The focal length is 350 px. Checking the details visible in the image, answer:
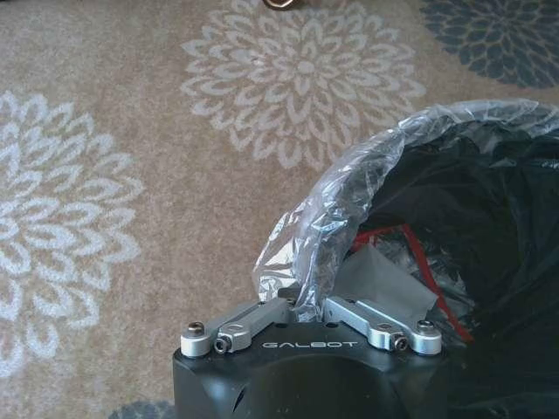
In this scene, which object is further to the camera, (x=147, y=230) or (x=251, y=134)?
(x=251, y=134)

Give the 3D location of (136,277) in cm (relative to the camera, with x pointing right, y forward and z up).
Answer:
(-19.9, 47.3, -8.6)

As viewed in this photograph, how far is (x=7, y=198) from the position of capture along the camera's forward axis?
49.7 centimetres

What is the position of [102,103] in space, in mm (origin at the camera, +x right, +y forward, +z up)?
(-299, 574, 187)

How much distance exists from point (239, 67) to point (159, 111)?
170mm

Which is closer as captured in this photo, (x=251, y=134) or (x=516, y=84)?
(x=251, y=134)

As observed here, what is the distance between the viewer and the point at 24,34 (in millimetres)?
613

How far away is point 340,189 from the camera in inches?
6.57

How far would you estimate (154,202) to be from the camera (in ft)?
1.694

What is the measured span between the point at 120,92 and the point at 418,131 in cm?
55.9

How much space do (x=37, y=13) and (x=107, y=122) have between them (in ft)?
0.943

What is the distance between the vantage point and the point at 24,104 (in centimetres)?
55.8

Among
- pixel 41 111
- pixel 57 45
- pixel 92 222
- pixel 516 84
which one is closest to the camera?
pixel 92 222

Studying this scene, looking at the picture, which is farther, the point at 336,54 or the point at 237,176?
the point at 336,54

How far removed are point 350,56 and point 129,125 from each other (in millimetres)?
432

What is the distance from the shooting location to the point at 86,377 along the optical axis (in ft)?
1.383

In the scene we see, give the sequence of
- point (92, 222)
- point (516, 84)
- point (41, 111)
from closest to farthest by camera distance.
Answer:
1. point (92, 222)
2. point (41, 111)
3. point (516, 84)

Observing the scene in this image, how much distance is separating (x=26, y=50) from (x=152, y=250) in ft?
1.458

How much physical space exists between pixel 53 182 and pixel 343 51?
22.13 inches

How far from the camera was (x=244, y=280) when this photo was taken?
0.486 m

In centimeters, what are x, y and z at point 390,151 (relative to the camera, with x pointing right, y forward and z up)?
(5.6, 17.6, 3.2)

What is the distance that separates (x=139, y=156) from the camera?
54.3 centimetres

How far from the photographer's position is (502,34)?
2.419ft
